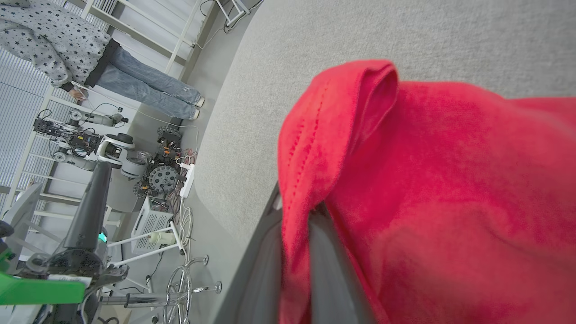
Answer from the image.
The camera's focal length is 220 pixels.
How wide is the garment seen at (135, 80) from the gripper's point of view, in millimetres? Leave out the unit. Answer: 292
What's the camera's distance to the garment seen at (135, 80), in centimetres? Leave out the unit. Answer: 174.4
